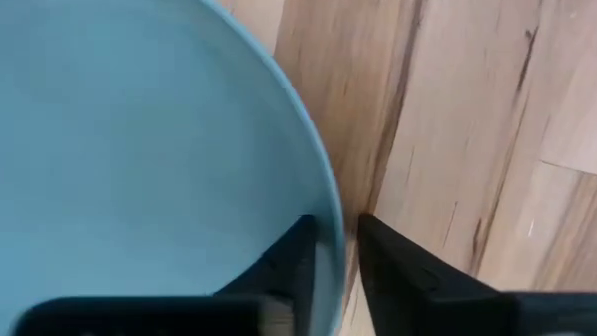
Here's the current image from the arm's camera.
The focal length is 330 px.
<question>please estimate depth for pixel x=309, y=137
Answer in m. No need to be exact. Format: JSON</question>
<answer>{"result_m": 0.10}</answer>
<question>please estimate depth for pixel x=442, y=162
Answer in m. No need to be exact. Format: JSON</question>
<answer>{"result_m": 0.10}</answer>
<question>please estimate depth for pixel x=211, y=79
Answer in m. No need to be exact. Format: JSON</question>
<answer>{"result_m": 0.10}</answer>
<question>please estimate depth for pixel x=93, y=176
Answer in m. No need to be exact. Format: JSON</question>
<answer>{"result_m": 0.12}</answer>
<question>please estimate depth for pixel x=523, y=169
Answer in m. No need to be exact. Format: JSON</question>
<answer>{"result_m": 0.10}</answer>
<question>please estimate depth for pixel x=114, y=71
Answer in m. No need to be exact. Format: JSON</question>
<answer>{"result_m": 0.11}</answer>
